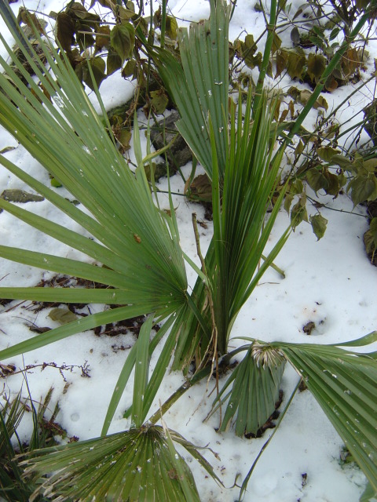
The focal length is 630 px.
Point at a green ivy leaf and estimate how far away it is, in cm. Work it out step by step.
Pixel: (122, 40)
Opposite edges: (122, 23), (123, 62)
Size in the image = √((123 - 122)² + (62 - 23)²) = 39 px
Actual size ≈ 9.5 cm
Distance = focal length × actual size / size in the image = 630 × 9.5 / 39 = 153.5 cm
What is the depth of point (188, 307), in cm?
134.6
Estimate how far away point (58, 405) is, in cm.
157.7
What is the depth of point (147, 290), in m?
1.221
